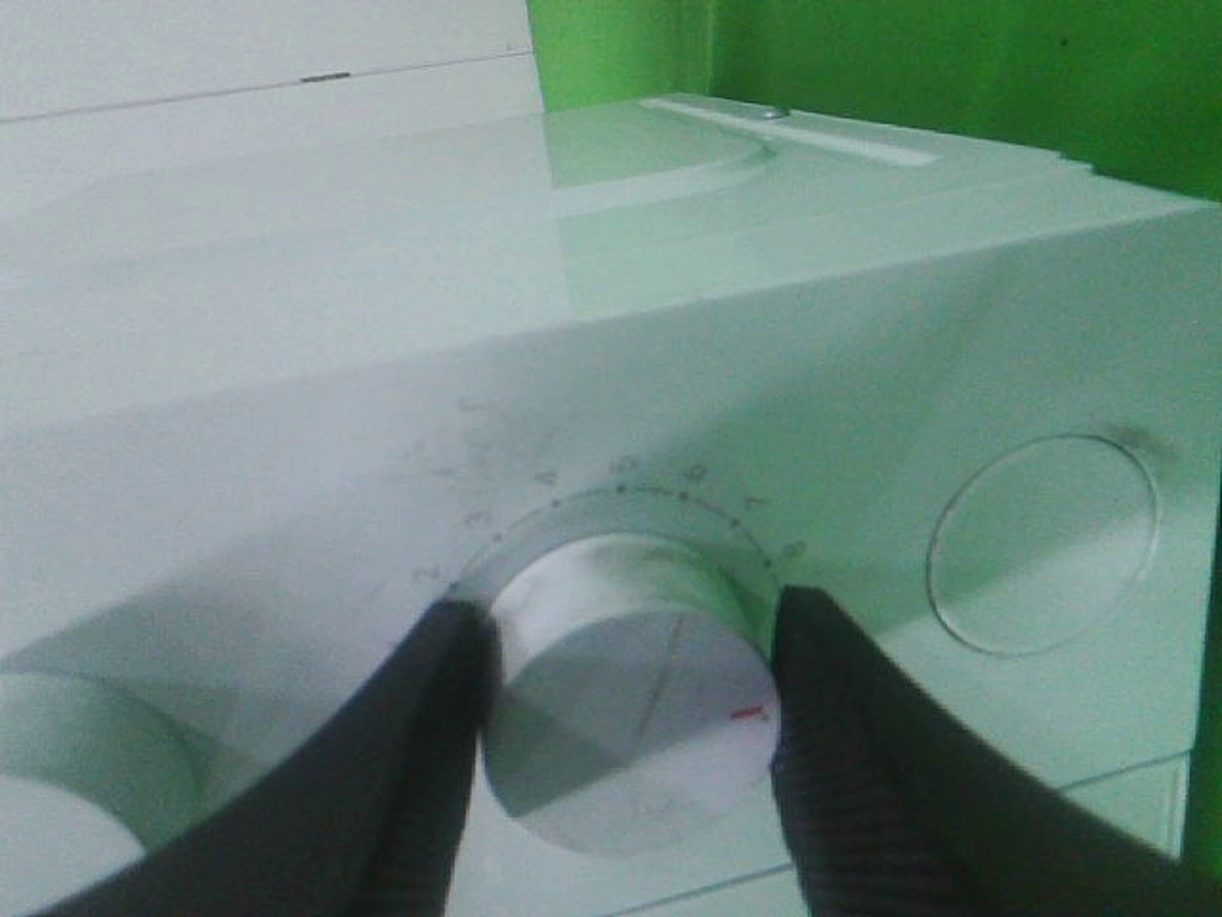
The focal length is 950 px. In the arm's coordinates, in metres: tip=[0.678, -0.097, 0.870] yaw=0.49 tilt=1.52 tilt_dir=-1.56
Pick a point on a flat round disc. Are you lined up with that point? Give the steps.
Flat round disc: at (1041, 543)
Where the gripper would land if lowered vertically: (613, 671)
Gap right in the image ~ -0.009 m (measured parallel to the ground, though from here the point appears right of the landing spot)
Gap up in the image ~ -0.010 m (measured parallel to the ground, though from here the point appears above the landing spot)
Image right, in the arm's axes = (cos(yaw), sin(yaw)) = (cos(0.49), sin(0.49)) = (0.882, 0.471)
Image up, in the arm's axes = (-sin(yaw), cos(yaw)) = (-0.471, 0.882)
Move = gap right * image right + gap up * image up = -0.009 * (0.882, 0.471) + (-0.010) * (-0.471, 0.882) = (-0.003, -0.013) m
Goal = tip + move = (0.678, -0.097) + (-0.003, -0.013) = (0.675, -0.110) m
Distance to move = sqrt((-0.003)**2 + (-0.013)**2) = 0.013 m
Lined up (within 0.02 m)? 0.013 < 0.02, so yes
